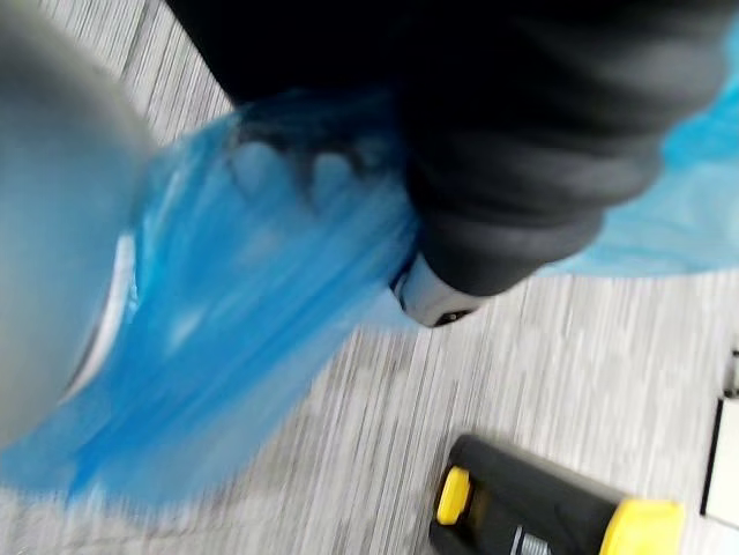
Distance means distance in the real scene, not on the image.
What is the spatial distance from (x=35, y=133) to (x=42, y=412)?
0.099 meters

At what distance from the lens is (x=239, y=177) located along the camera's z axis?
0.260 feet

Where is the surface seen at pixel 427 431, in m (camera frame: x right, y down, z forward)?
(0.116, 0.350, 0.847)

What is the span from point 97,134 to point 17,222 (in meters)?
0.045

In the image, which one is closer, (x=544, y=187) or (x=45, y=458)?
(x=544, y=187)

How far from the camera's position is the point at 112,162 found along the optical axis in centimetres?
10.6

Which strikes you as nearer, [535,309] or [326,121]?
[326,121]

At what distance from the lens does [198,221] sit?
0.289ft

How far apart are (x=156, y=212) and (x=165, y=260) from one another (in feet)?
0.044

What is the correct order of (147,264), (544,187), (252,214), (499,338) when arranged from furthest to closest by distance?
(499,338), (147,264), (252,214), (544,187)

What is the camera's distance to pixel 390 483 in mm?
804

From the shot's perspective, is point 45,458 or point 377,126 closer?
point 377,126

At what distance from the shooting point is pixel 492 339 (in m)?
0.949

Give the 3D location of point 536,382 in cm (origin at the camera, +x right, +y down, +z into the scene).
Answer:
(47.6, 29.0, 106.9)

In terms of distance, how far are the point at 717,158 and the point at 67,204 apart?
0.605ft

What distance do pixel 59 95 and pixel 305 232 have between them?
0.341 ft

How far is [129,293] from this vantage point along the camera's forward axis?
0.425 feet

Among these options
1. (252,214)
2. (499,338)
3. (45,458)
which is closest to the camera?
(252,214)

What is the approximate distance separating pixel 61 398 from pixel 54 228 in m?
0.063

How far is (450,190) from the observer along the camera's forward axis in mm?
62

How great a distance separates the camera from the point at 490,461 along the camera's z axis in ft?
2.667

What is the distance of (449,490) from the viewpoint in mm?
829

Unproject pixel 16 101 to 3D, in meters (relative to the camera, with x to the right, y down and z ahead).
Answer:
(-0.127, -0.064, 0.120)
